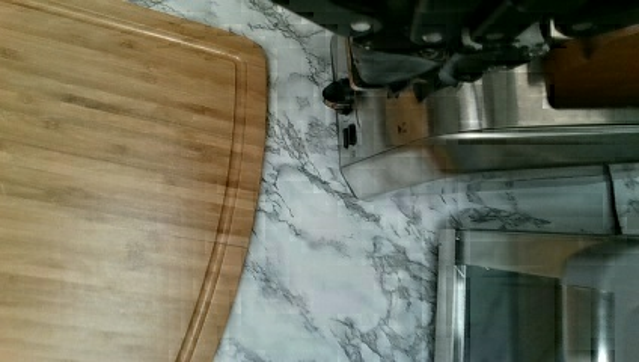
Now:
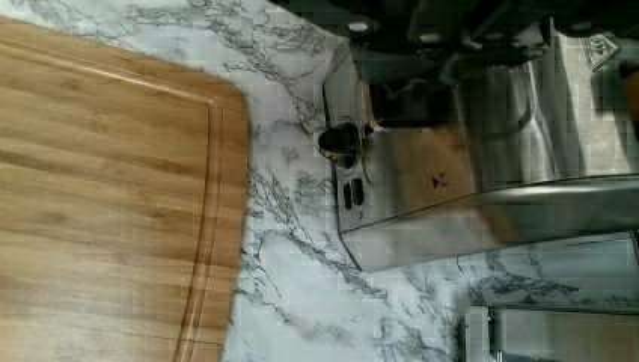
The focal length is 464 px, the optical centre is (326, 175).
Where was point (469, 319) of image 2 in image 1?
[441, 238]
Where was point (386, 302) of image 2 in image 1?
[378, 224]
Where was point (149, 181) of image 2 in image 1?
[190, 122]
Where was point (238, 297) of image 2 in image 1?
[260, 215]
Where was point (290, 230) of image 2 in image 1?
[301, 164]
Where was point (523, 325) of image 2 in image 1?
[480, 242]
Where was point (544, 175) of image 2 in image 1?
[477, 125]
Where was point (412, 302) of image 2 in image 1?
[400, 225]
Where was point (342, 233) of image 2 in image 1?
[342, 167]
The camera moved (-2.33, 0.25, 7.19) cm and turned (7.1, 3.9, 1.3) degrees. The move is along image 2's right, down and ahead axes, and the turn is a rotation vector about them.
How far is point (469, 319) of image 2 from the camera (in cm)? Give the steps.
In image 1: (441, 238)
Lens distortion: small
With the camera's turn undone = (441, 238) rotated by (-7.1, -3.9, -1.3) degrees = (412, 294)
Shift in x = 412 - 469 = -57 px
Pixels from centre = 412 - 326 = 86 px
Depth = (focal length × move right - pixels from centre × move ahead) / shift = (464 × (-2.33) - 86 × 7.19) / (-57) = (-1081.12 - 618.34) / (-57) = -1699.46 / (-57) = 29.8 cm
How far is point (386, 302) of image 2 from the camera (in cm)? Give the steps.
In image 1: (378, 224)
Lens distortion: small
With the camera's turn undone = (378, 224) rotated by (-7.1, -3.9, -1.3) degrees = (349, 282)
Shift in x = 349 - 386 = -37 px
Pixels from centre = 349 - 326 = 23 px
Depth = (focal length × move right - pixels from centre × move ahead) / shift = (464 × (-2.33) - 23 × 7.19) / (-37) = (-1081.12 - 165.37) / (-37) = -1246.49 / (-37) = 33.7 cm
